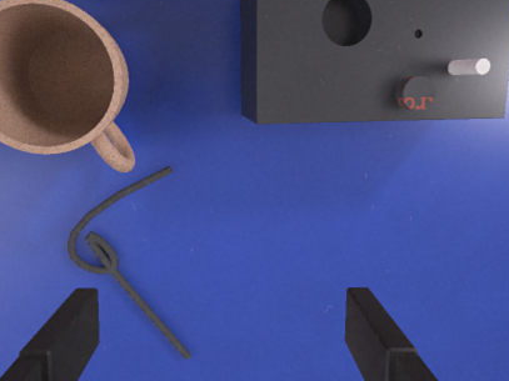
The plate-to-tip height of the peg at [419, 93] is 1 cm.
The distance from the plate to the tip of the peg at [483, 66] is 3 cm.
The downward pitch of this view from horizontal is 71 degrees.
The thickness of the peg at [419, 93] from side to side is 2 cm.
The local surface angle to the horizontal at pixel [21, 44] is 84 degrees.
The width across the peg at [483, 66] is 1 cm.
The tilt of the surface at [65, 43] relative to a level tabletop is 0 degrees.
